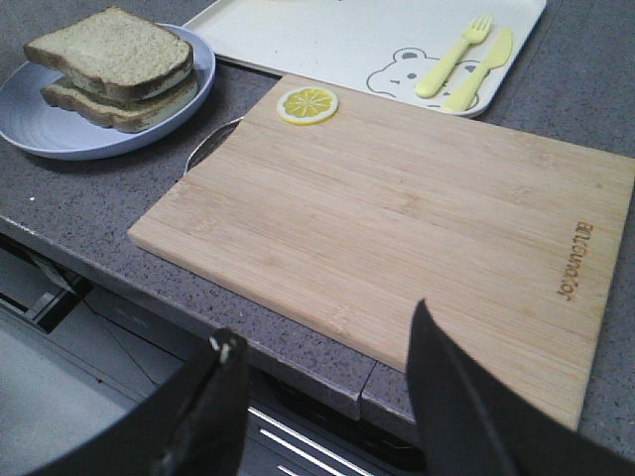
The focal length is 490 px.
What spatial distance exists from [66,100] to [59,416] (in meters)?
0.851

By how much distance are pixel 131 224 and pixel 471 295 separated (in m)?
0.275

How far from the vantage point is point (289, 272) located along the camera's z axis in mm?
346

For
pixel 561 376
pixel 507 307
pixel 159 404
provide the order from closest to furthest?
pixel 159 404 < pixel 561 376 < pixel 507 307

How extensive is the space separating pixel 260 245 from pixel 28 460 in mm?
984

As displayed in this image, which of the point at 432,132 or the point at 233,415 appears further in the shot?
the point at 432,132

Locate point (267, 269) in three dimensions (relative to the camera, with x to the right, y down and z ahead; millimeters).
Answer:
(-34, 31, 349)

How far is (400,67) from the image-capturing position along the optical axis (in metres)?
0.521

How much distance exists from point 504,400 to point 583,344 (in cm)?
25.5

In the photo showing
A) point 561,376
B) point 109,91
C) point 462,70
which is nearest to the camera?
point 561,376

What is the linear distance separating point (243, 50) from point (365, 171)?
264mm

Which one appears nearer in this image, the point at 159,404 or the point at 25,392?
the point at 159,404

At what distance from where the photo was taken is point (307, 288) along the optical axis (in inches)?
13.24

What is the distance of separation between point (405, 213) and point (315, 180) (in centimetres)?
8.0

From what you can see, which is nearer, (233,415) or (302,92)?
(233,415)

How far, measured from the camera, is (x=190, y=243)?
1.216ft

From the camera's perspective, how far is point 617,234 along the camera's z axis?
342 millimetres

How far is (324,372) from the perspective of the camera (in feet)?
1.022

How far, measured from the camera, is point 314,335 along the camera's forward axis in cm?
32.8

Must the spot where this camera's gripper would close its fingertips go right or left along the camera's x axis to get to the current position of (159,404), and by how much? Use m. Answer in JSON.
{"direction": "left", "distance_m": 0.028}

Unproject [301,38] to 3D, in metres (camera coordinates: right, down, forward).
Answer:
(-0.016, -0.223, 0.580)

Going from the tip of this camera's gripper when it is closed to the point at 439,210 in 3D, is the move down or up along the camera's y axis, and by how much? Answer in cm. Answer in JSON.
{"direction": "up", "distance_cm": 4.4}

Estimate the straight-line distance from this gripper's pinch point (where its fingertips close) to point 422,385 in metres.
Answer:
0.029

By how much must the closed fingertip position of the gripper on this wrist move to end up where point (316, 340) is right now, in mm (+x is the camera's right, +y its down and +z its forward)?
(-2, 44, 210)

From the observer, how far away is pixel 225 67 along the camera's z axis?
0.557 m

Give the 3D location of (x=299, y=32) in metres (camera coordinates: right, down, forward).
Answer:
(-0.018, -0.233, 0.589)

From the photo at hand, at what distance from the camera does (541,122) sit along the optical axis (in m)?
0.451
